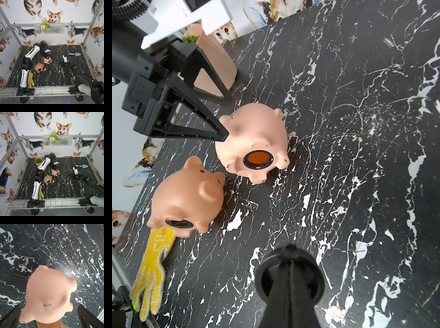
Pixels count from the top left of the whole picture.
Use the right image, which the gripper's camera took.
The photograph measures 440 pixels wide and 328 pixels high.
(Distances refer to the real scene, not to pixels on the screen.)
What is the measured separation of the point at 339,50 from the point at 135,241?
0.668 metres

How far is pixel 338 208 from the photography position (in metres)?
0.236

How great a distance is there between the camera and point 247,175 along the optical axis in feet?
0.965

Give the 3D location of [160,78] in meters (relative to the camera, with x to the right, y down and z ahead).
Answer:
(-0.112, -0.079, 0.193)

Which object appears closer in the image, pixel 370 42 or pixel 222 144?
pixel 222 144

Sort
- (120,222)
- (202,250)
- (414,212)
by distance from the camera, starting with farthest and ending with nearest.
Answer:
(120,222) → (202,250) → (414,212)

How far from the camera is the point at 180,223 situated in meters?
0.334

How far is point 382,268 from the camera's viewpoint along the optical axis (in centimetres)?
18.7

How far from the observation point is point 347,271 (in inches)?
8.08

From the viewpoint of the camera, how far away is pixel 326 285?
0.213 m

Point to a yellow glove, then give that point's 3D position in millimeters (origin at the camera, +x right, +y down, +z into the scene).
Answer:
[153, 270], at (-264, 216, 420)

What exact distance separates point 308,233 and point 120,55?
273 mm

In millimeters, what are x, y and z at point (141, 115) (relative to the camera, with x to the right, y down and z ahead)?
(-132, -45, 195)

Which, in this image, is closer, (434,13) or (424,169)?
(424,169)

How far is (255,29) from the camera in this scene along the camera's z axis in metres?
0.599

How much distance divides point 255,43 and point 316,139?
38.9 centimetres

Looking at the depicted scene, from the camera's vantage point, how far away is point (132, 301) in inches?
16.54

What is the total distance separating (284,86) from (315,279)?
37.2 cm
